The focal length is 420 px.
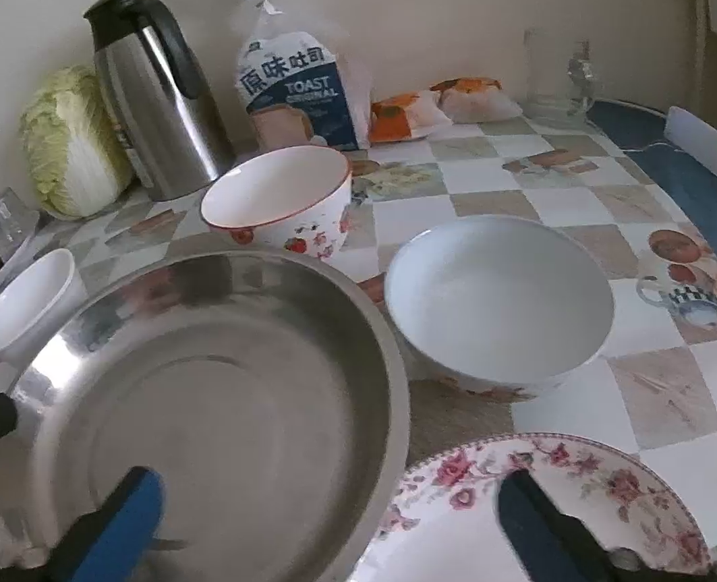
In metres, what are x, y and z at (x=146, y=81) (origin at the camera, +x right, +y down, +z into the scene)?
(-0.229, -0.246, 0.380)

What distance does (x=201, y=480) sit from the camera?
0.17 m

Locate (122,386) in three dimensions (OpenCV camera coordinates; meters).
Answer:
(-0.144, 0.055, 0.219)

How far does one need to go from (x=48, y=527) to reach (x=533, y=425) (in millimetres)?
267

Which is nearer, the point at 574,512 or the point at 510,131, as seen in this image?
the point at 574,512

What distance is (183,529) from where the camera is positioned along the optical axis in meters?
0.15

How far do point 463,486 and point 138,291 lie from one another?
8.75 inches

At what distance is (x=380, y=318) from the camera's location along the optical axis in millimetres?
187

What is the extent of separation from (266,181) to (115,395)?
0.678 feet

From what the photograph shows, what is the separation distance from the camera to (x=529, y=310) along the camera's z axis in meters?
0.21

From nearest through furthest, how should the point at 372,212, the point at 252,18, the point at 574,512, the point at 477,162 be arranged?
the point at 574,512, the point at 372,212, the point at 477,162, the point at 252,18

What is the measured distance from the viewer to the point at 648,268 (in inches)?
10.05

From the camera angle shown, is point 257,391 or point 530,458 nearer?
point 530,458

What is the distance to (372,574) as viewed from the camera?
0.470ft

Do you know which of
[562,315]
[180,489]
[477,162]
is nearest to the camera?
[180,489]

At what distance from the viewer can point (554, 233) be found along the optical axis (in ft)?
0.70

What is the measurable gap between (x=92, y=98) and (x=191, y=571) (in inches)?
20.72

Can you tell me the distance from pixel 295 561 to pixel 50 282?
0.34 metres

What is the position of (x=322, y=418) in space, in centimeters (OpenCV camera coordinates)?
(-1.7, 5.9, 18.6)

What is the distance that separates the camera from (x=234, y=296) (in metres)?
0.24

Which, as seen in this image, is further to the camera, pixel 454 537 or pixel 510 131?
pixel 510 131

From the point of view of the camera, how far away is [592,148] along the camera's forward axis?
15.52 inches

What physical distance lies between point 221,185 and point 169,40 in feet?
0.60
